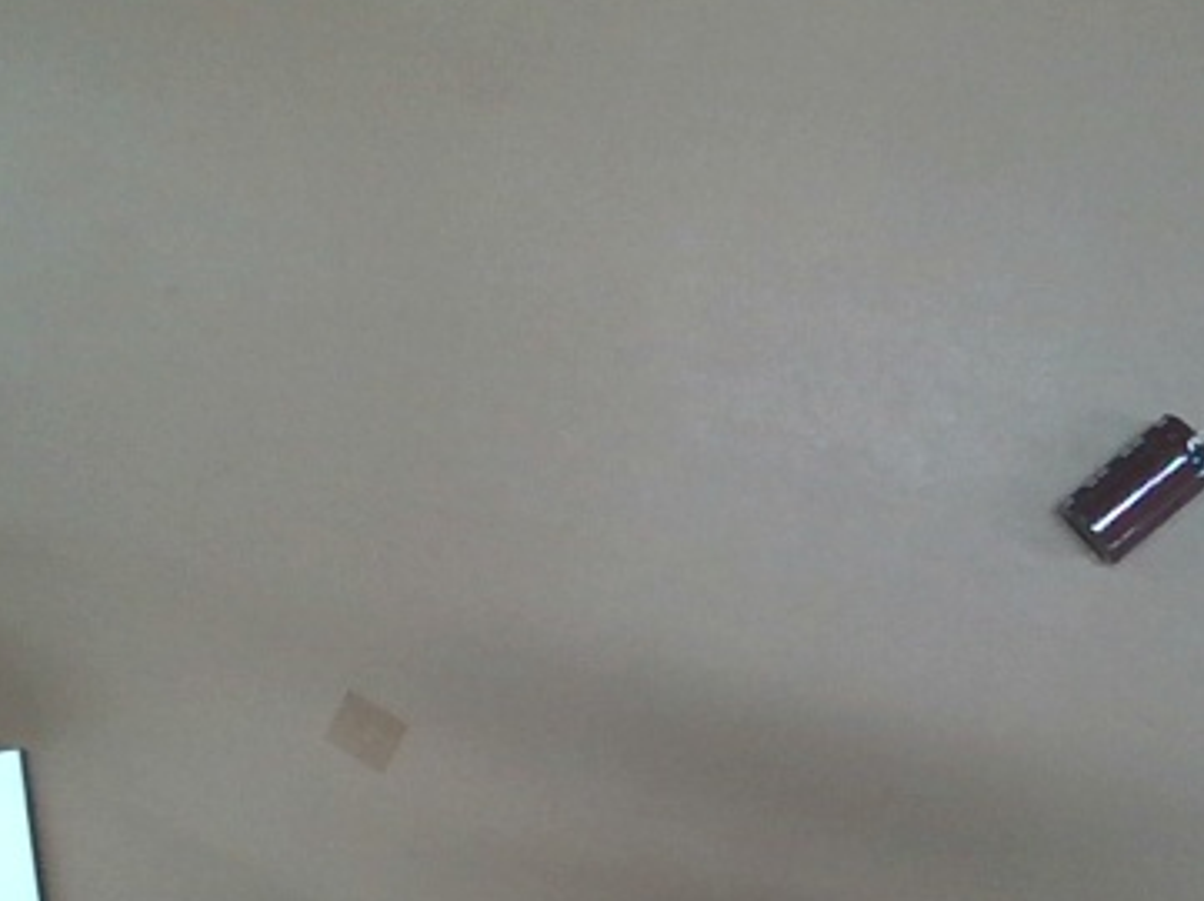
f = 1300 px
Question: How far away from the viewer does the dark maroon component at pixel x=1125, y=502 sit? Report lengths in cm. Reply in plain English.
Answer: Measured from the camera, the dark maroon component at pixel x=1125, y=502 is 46.1 cm away.

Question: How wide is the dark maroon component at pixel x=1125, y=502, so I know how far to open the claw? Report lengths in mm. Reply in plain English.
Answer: The width across the dark maroon component at pixel x=1125, y=502 works out to 30 mm.

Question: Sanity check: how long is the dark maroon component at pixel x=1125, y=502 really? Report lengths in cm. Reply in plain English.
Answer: The true length of the dark maroon component at pixel x=1125, y=502, not its pixel size, is 5.2 cm.

